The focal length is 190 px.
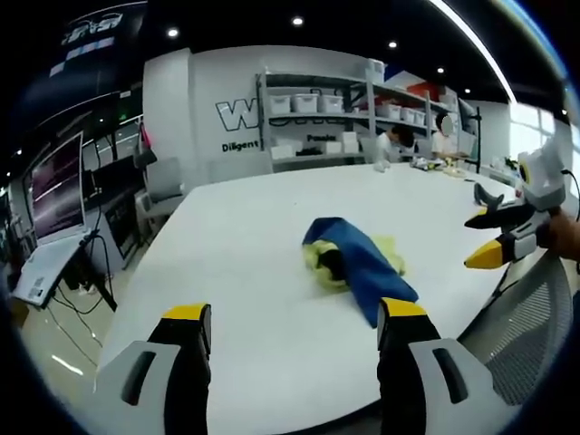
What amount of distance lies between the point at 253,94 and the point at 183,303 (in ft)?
9.36

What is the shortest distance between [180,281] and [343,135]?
2626 mm

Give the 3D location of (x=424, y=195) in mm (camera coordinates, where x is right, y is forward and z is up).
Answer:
(551, 673, 92)

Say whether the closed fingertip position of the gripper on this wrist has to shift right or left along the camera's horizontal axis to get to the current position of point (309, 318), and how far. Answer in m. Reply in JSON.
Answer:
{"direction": "right", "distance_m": 0.024}

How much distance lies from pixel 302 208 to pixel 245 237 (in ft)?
0.74

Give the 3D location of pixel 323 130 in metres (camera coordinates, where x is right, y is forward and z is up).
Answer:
(0.468, 2.869, 1.394)

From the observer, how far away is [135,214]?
1723mm

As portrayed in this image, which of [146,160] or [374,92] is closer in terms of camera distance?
[146,160]

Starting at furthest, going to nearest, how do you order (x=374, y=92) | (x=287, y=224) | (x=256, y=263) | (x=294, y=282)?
(x=374, y=92) > (x=287, y=224) > (x=256, y=263) > (x=294, y=282)

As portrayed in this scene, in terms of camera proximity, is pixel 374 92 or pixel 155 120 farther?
pixel 374 92

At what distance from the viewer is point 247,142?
2.59m

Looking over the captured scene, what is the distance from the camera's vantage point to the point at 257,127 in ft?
8.36

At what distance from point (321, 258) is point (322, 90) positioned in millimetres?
3171

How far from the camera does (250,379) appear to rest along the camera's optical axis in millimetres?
158

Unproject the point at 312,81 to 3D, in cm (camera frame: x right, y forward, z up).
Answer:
(25.4, 220.9, 191.6)

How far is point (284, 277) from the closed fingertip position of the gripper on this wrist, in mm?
212

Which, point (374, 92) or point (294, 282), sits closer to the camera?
point (294, 282)

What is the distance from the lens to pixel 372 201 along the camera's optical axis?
25.07 inches

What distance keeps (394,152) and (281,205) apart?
1631 mm

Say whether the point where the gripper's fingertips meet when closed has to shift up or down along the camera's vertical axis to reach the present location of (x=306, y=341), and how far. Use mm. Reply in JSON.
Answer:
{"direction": "down", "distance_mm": 108}

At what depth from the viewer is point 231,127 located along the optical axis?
242.8cm

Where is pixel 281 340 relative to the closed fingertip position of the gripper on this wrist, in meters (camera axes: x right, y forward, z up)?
(-0.014, 0.088, -0.109)

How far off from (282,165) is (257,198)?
2.08 m

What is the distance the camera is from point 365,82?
210.2 cm

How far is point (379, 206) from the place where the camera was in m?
0.59

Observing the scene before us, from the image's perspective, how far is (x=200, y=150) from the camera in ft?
7.82

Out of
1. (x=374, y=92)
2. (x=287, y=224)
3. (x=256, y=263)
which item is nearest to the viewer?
(x=256, y=263)
